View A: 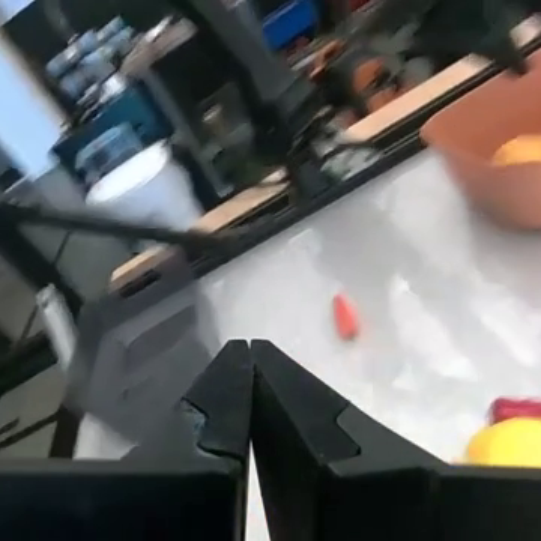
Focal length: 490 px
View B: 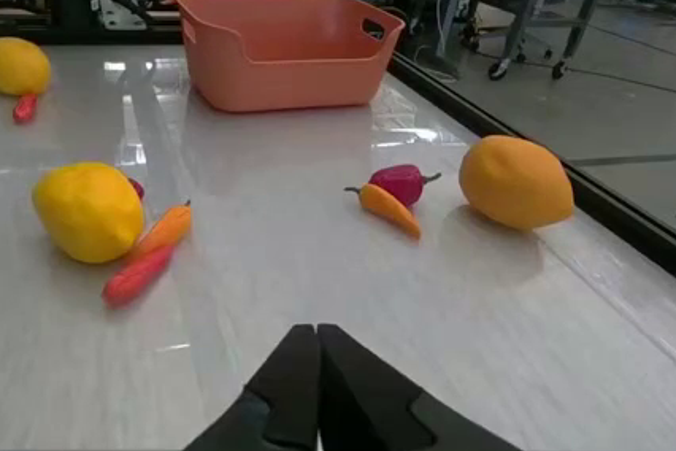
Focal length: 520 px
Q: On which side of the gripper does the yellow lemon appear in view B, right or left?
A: left
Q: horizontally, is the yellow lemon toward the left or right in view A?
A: right
